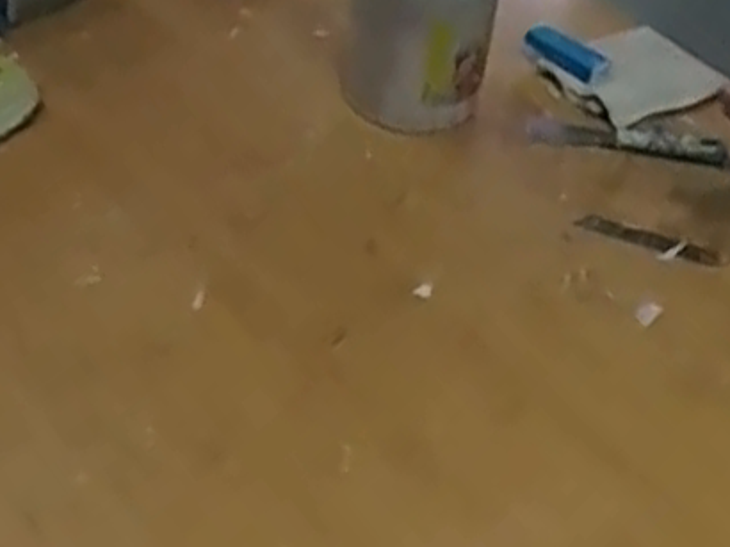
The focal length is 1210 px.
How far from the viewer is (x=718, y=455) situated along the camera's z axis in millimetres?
642

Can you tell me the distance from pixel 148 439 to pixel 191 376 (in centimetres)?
4.9

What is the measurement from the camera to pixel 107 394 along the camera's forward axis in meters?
0.65

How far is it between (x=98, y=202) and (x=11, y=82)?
5.66 inches

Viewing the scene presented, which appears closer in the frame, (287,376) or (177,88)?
(287,376)

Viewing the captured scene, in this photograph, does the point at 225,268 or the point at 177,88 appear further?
the point at 177,88

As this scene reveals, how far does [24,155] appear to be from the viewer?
0.80 m

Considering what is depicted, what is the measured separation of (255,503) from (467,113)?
0.37 m

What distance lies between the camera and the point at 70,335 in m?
0.68

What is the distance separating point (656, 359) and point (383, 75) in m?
0.27

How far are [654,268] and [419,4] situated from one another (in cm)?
22.4

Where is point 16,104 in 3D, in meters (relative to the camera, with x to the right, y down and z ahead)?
(-0.237, -0.115, 0.832)

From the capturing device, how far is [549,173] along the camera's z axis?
83.1 centimetres

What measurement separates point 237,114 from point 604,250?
26.9 centimetres

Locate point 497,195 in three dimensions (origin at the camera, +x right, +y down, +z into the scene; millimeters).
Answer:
(89, -52, 812)

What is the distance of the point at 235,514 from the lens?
23.43 inches

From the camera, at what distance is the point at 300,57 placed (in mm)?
918

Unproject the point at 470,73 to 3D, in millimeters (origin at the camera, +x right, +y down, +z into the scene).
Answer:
(72, -136, 835)

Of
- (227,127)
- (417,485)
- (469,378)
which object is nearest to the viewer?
(417,485)

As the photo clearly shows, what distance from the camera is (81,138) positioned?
80.9 cm

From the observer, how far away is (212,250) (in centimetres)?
75.6

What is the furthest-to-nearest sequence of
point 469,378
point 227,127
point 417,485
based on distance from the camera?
point 227,127 > point 469,378 > point 417,485

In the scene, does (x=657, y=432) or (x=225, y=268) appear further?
(x=225, y=268)
